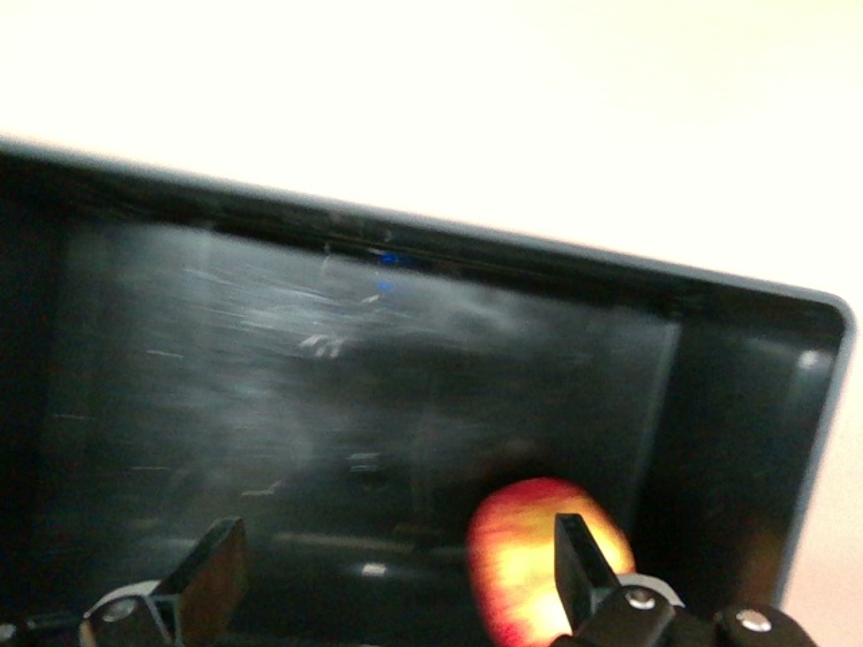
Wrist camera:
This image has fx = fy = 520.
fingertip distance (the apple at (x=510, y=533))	9.1 cm
